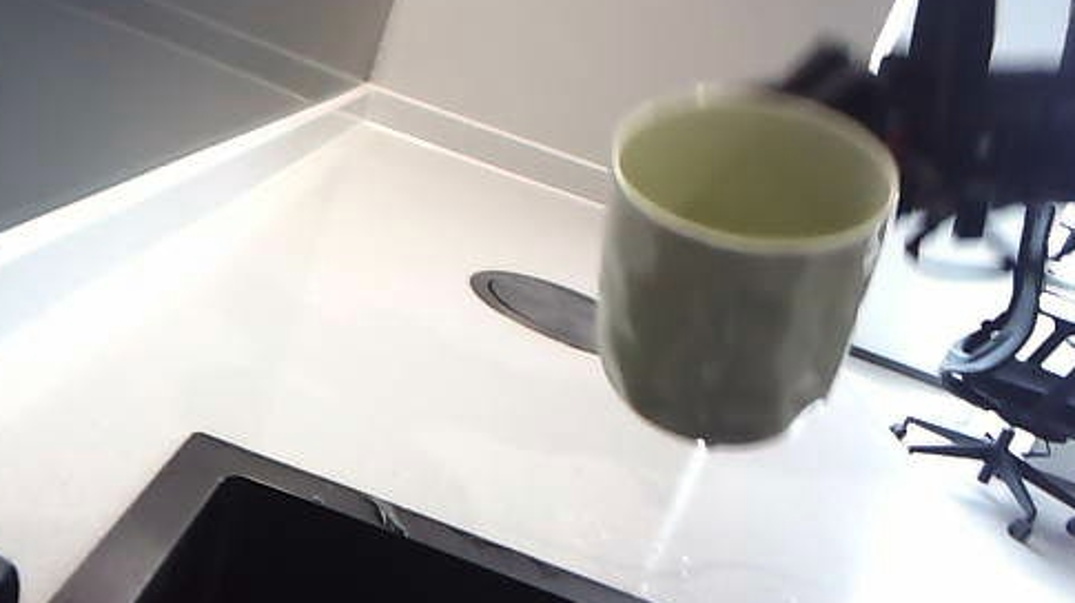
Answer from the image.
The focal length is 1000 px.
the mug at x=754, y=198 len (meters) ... 0.13
